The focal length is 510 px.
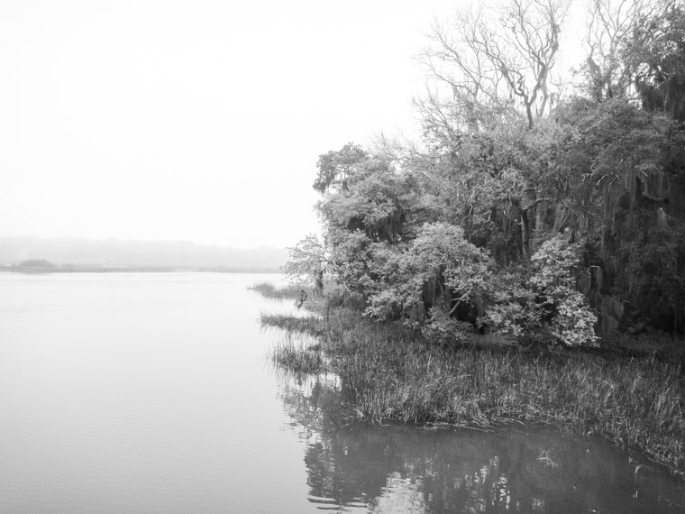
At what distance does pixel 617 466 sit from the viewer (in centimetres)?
977

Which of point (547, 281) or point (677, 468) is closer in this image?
point (677, 468)

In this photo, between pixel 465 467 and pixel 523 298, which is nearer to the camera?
pixel 465 467

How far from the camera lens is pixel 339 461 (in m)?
9.73

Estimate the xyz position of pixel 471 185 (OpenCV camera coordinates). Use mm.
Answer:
(5114, -2833, 20094)

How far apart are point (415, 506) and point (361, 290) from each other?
55.0 feet

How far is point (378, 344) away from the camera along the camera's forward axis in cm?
1947

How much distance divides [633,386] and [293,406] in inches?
338

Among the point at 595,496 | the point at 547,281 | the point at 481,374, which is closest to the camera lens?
the point at 595,496

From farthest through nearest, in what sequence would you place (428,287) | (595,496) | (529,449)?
(428,287) > (529,449) > (595,496)

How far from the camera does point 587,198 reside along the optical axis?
58.6 ft

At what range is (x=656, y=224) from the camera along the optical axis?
57.5 feet

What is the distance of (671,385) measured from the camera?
1365 cm

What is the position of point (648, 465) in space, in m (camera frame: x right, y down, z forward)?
(5.89, 4.02, 9.78)

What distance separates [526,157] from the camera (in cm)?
1912

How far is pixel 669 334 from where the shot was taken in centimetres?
2205

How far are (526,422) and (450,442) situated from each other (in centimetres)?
246

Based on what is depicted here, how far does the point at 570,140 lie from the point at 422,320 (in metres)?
8.70

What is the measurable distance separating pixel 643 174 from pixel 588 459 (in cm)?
1059

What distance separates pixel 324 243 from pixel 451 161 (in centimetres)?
823

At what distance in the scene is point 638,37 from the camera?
16.9 m

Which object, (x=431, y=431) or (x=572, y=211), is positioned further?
(x=572, y=211)

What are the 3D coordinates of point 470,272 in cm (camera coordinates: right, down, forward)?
(449, 56, 1791)
